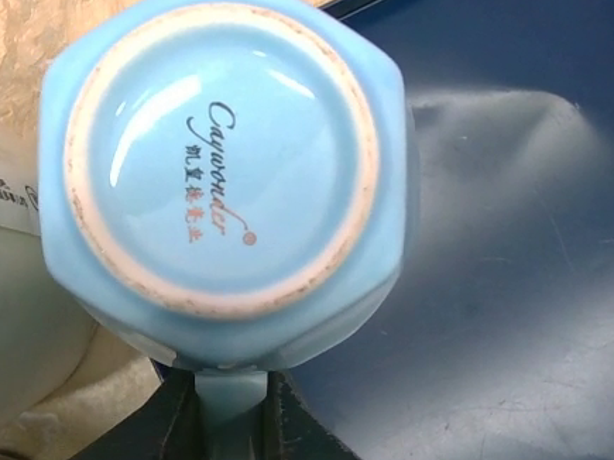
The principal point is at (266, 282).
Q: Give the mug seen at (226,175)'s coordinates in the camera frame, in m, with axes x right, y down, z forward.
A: (-0.006, -0.016, 0.082)
